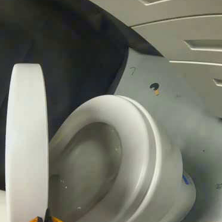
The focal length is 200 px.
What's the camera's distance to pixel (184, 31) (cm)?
About 24.0 centimetres.
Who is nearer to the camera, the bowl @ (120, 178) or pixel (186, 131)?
It's the bowl @ (120, 178).
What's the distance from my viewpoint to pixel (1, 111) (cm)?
About 91.5 centimetres from the camera.
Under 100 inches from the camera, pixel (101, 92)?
yes
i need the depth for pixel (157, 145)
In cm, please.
Pixel (157, 145) sits about 26.0 centimetres away.
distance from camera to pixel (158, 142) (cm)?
I'd estimate 26.1 centimetres.
